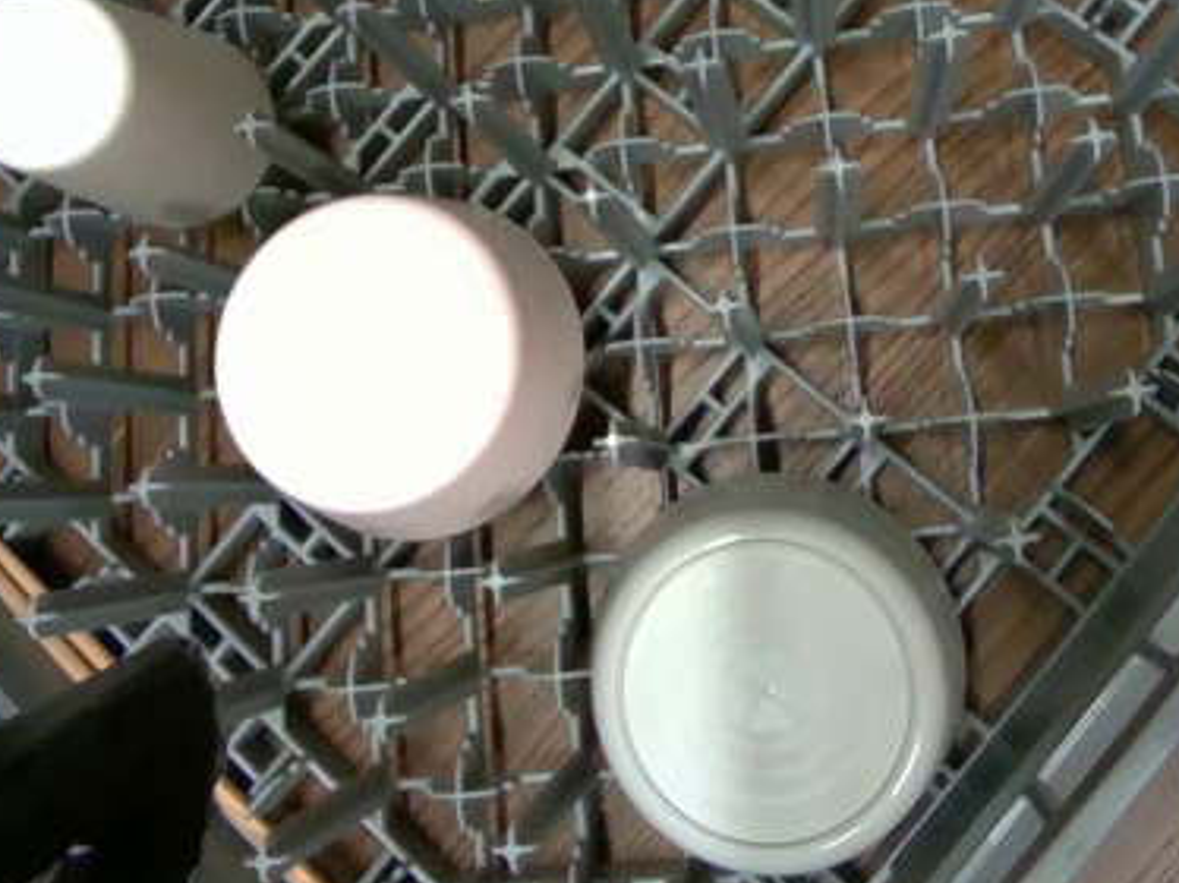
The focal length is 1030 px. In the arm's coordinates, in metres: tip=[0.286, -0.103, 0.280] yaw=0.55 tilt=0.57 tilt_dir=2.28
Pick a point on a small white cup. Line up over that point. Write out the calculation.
Small white cup: pixel (102, 96)
Where the gripper would land: (772, 545)
Error right in the picture ≈ -0.200 m
Error up in the picture ≈ 0.131 m
Picture right, in the arm's axes = (cos(yaw), sin(yaw)) = (cos(0.55), sin(0.55)) = (0.853, 0.523)
Picture up, in the arm's axes = (-sin(yaw), cos(yaw)) = (-0.523, 0.853)
Move = error right × picture right + error up × picture up = -0.200 × (0.853, 0.523) + 0.131 × (-0.523, 0.853) = (-0.239, 0.007) m
Goal = tip + move = (0.286, -0.103) + (-0.239, 0.007) = (0.047, -0.096) m
Length of the move = √((-0.239)² + 0.007²) = 0.239 m
Already lined up (within 0.02 m)? 0.239 ≥ 0.02, so no
